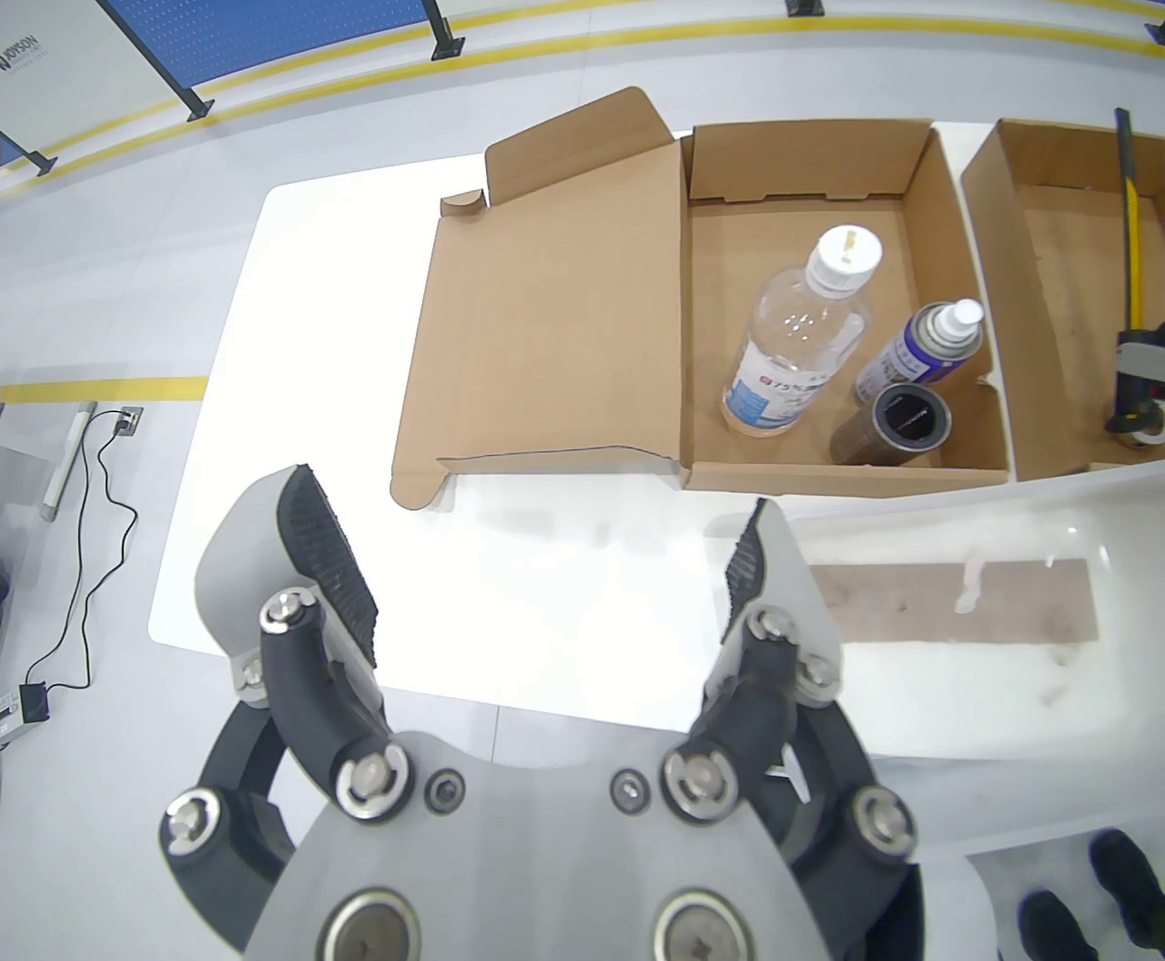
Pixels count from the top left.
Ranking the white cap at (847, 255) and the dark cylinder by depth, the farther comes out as the dark cylinder.
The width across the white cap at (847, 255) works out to 3.0 cm.
